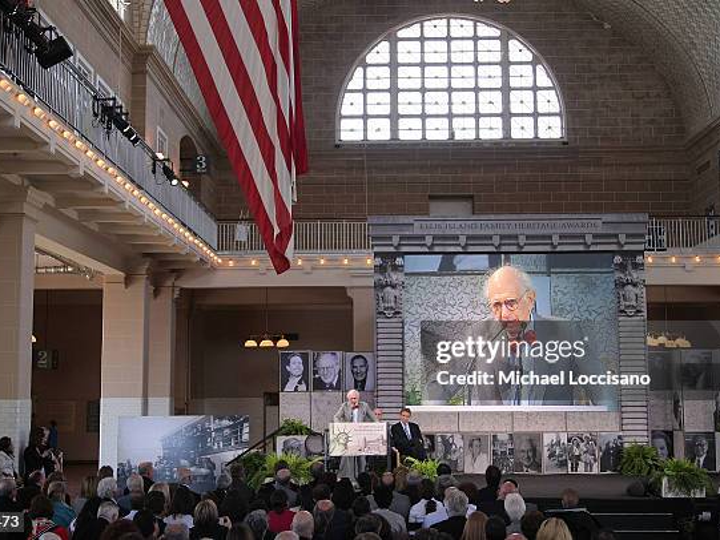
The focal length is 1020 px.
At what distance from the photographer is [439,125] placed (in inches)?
1323

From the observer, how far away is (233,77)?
630cm

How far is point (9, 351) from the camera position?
50.3ft

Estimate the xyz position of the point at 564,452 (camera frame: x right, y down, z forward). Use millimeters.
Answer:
(4184, 3737, 20913)

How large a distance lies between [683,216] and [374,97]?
11.2m

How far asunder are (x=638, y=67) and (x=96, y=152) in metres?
23.2

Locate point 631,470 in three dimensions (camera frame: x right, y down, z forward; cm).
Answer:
(525, 388, 1983)

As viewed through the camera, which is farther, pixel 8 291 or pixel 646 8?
pixel 646 8

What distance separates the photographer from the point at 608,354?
70.4 feet

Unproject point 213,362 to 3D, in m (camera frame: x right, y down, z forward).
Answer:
(-4.74, 3.00, 33.04)

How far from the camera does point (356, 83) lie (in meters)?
33.7

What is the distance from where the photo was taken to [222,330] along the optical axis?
1301 inches

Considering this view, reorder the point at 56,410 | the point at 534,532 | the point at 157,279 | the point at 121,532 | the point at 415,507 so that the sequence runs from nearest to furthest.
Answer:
the point at 121,532, the point at 534,532, the point at 415,507, the point at 157,279, the point at 56,410

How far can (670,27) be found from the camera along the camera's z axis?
31.3 metres

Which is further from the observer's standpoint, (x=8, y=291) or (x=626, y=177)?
(x=626, y=177)

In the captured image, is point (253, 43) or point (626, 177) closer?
point (253, 43)

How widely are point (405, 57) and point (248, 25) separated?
90.9 feet

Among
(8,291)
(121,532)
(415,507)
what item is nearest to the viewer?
(121,532)

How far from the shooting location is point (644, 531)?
1472 cm

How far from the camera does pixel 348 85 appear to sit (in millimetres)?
33591

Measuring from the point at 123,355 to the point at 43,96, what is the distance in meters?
10.0

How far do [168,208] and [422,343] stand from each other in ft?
19.8

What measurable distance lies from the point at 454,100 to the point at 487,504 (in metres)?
25.3
